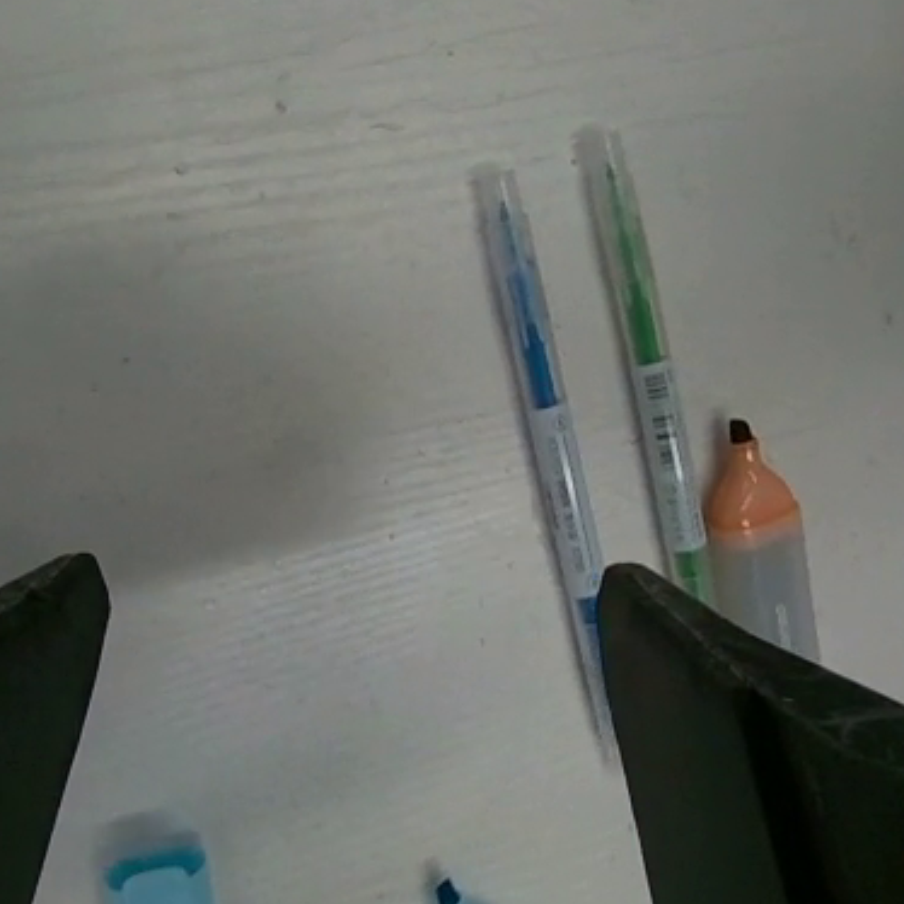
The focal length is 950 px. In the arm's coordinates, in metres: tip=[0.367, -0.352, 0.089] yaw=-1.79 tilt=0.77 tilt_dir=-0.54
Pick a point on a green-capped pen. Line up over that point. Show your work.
Green-capped pen: pixel (600, 155)
Where the gripper would land: (271, 500)
Offset right in the image ≈ 0.077 m
Offset up in the image ≈ 0.077 m
Image right, in the arm's axes = (cos(yaw), sin(yaw)) = (cos(-1.79), sin(-1.79)) = (-0.217, -0.976)
Image up, in the arm's axes = (-sin(yaw), cos(yaw)) = (0.976, -0.217)
Move = offset right × image right + offset up × image up = 0.077 × (-0.217, -0.976) + 0.077 × (0.976, -0.217) = (0.058, -0.092) m
Goal = tip + move = (0.367, -0.352) + (0.058, -0.092) = (0.425, -0.444) m
Length of the move = √(0.058² + (-0.092)²) = 0.109 m
Lined up already (within 0.02 m)? 0.109 ≥ 0.02, so no
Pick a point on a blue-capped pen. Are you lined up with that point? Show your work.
Blue-capped pen: pixel (508, 245)
Where the gripper would land: (271, 500)
Offset right in the image ≈ 0.055 m
Offset up in the image ≈ 0.056 m
Image right, in the arm's axes = (cos(yaw), sin(yaw)) = (cos(-1.79), sin(-1.79)) = (-0.217, -0.976)
Image up, in the arm's axes = (-sin(yaw), cos(yaw)) = (0.976, -0.217)
Move = offset right × image right + offset up × image up = 0.055 × (-0.217, -0.976) + 0.056 × (0.976, -0.217) = (0.043, -0.066) m
Goal = tip + move = (0.367, -0.352) + (0.043, -0.066) = (0.410, -0.418) m
Length of the move = √(0.043² + (-0.066)²) = 0.079 m
Lined up (within 0.02 m)? 0.079 ≥ 0.02, so no
